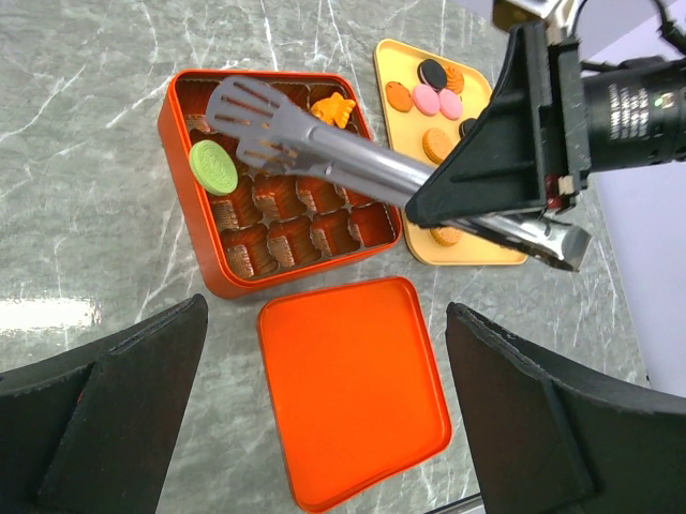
> Which way do you tap the lid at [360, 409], left or right in this view, to open the gap between it and the green cookie?
(A) right
(B) left
(A)
> Would swinging the camera left bring the orange-red gridded box at [182, 102] closer to the middle of the image?
(A) no
(B) yes
(B)
> If I put my fingers on the right side of the green cookie, from the camera's view, are they between the green cookie and the lid?
(A) yes
(B) no
(A)
